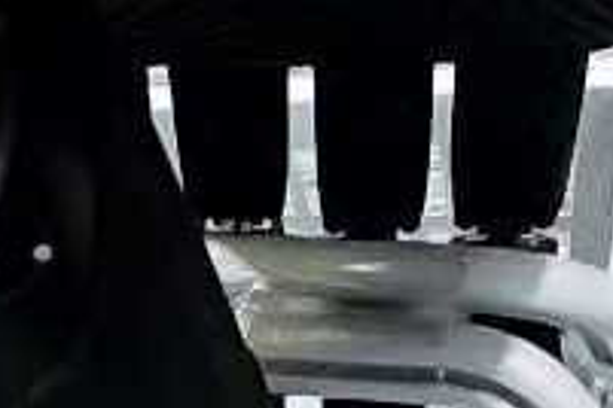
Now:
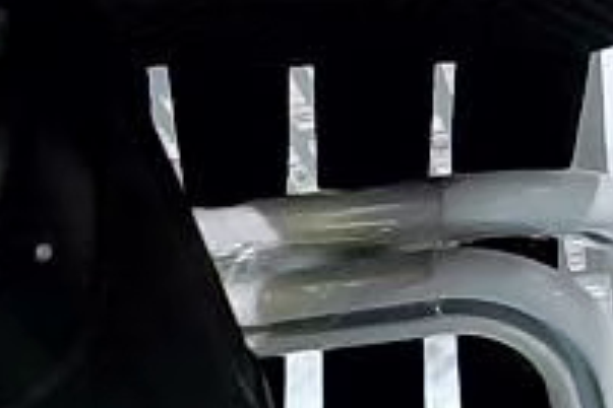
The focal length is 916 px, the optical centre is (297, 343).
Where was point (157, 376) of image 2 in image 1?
on the gripper
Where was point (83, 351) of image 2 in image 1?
on the gripper
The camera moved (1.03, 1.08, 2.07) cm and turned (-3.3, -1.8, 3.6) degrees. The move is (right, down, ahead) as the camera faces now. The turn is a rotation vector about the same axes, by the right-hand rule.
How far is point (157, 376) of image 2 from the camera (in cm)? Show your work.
Match in image 1: it moves with the camera, so can't triangulate
Depth by eye ~ 6.9 cm
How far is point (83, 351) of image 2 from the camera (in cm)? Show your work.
Match in image 1: it moves with the camera, so can't triangulate
Depth by eye ~ 6.4 cm
